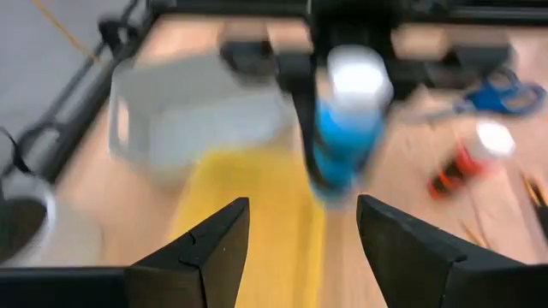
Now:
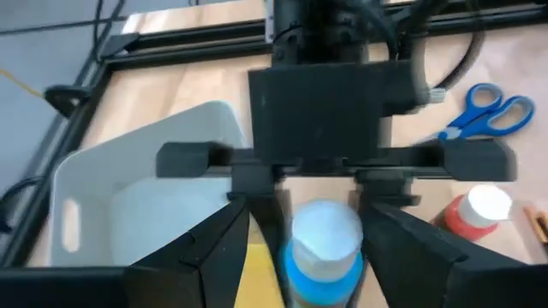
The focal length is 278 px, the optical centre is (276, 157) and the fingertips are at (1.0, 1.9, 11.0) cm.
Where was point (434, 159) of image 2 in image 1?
[449, 60]
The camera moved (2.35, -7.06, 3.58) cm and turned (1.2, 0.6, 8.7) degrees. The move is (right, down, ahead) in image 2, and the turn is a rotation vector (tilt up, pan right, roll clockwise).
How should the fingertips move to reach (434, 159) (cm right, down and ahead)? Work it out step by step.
In image 1: (449, 60)
Lens distortion: small
Without the rotation = (449, 60) rotated by (-1.2, -0.6, -8.7) degrees = (428, 43)
Parallax in y = 43 − 159 = -116 px
Pixels from centre = 43 − 157 = -114 px
Depth = (focal length × move down − pixels from centre × move ahead) / parallax = (278 × (-7.06) − (-114) × 3.58) / (-116) = (-1962.68 − (-408.12)) / (-116) = -1554.56 / (-116) = 13.4 cm
Right of the camera = (x − centre x) × depth / focal length = (434 − 276) × 13.4 / 278 = 7.6 cm
Down from the camera = (y − centre y) × depth / focal length = (159 − 157) × 13.4 / 278 = 0.1 cm
From the fingertips = (right, down, depth) − fingertips = (7.6, 0.1, 13.4) − (1.0, 1.9, 11.0) = (6.6, -1.8, 2.4) cm
Would the fingertips close on that exact spot? no
